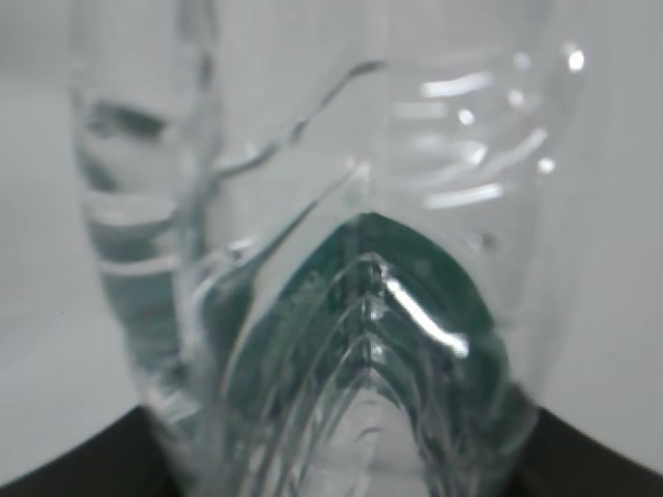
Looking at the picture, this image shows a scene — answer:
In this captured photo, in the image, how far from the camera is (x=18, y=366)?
0.21 m

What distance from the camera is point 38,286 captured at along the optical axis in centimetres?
21.2

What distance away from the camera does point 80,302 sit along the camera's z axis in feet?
0.77

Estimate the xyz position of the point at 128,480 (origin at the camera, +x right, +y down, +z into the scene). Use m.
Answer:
(-0.024, 0.030, 0.061)

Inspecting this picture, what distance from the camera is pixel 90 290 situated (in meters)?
0.24

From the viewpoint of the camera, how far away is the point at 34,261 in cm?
20.7

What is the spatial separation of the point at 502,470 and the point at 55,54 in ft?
0.70

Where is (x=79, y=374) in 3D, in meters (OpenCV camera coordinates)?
(-0.120, 0.068, 0.242)

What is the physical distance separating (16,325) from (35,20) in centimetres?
11.8

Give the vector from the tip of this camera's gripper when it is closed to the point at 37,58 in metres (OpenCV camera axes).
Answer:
(-0.111, -0.091, 0.073)

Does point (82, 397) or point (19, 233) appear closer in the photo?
point (19, 233)

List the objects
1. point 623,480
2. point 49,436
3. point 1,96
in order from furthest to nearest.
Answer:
1. point 49,436
2. point 1,96
3. point 623,480

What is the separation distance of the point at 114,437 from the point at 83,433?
0.21 m

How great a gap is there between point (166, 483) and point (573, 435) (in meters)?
0.06

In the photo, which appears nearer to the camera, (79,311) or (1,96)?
(1,96)

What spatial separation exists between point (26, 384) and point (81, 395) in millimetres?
36

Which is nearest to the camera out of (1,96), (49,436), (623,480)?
(623,480)

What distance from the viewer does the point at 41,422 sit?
8.81 inches

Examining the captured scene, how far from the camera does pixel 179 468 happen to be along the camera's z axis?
0.07 m

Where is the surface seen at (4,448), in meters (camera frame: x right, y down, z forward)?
(-0.133, 0.089, 0.206)

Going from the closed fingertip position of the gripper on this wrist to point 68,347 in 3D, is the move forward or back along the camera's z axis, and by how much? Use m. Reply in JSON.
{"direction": "forward", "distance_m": 0.112}

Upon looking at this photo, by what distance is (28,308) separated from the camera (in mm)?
208

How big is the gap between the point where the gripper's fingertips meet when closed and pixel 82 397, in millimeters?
181

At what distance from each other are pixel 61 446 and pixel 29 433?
2.5 cm

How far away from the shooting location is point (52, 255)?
216mm

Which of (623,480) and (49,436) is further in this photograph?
(49,436)

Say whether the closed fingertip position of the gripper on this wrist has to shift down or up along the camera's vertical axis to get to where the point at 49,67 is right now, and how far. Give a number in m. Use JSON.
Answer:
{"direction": "up", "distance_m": 0.089}
